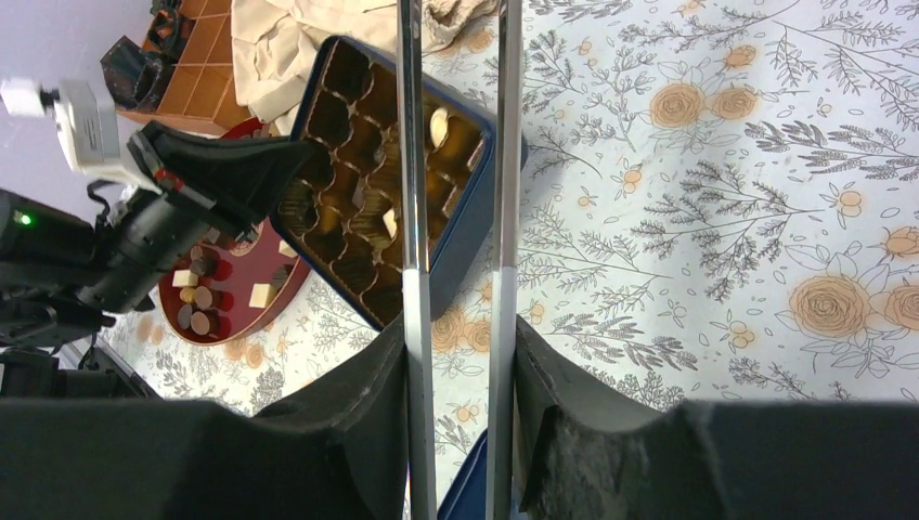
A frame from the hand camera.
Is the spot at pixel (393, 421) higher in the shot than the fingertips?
No.

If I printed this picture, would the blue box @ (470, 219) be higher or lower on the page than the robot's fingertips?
Higher.

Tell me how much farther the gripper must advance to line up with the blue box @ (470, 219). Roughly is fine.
17 cm.

